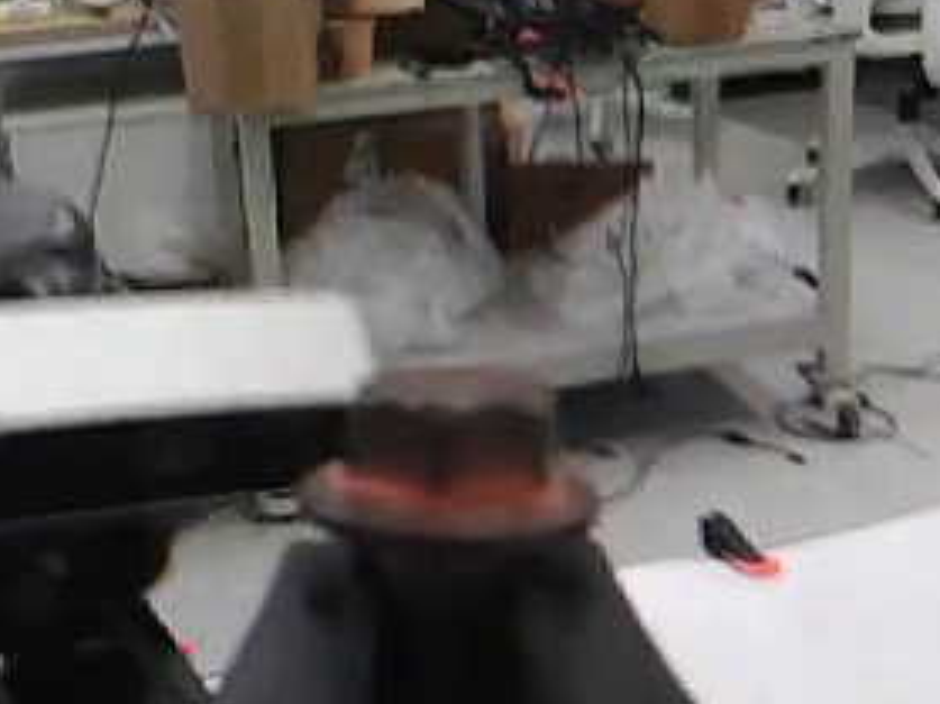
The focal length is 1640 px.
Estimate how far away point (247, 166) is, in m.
2.272
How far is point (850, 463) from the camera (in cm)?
233.6
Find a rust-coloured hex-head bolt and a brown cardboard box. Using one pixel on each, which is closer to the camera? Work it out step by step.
Rust-coloured hex-head bolt: pixel (449, 456), depth ≈ 10.7 cm
Brown cardboard box: pixel (247, 18), depth ≈ 211.1 cm
Depths: 10.7 < 211.1
Closer: rust-coloured hex-head bolt
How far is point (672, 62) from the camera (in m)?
2.334
